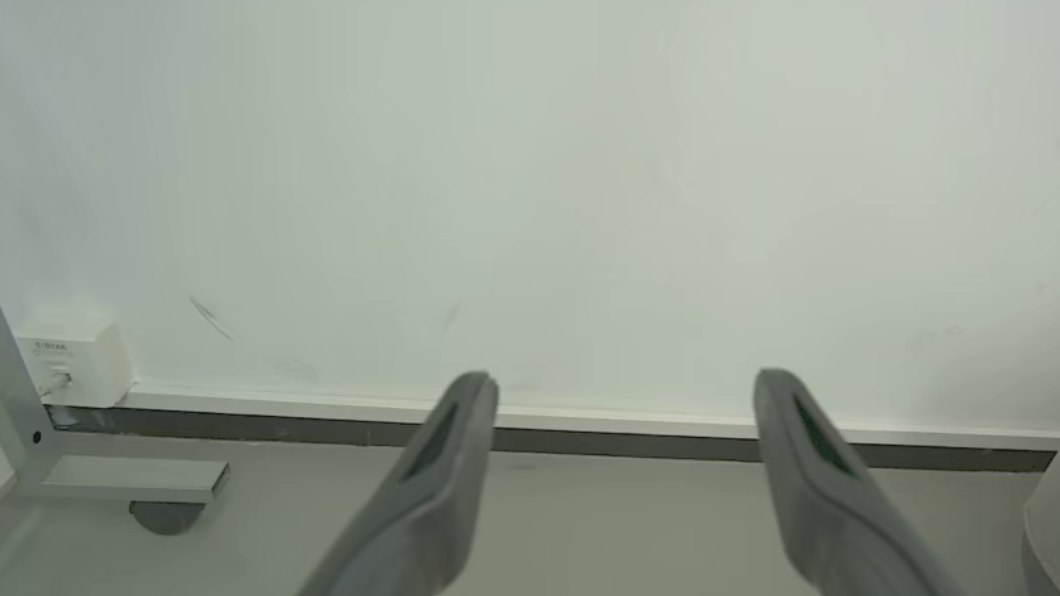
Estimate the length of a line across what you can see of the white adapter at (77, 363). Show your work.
True size: about 10.6 cm
Edges: (59, 317), (95, 407)
Size in pixels = sqrt((95 - 59)^2 + (407 - 317)^2) = 97 px
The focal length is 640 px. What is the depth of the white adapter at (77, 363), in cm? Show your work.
Depth = focal length * true size / size in pixels = 640 * 10.6 / 97 = 69.9 cm
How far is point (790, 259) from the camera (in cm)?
70.9
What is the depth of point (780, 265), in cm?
71.2
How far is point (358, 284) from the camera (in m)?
0.698
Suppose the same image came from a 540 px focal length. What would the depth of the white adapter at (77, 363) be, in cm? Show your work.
Depth = focal length * true size / size in pixels = 540 * 10.6 / 97 = 59.0 cm
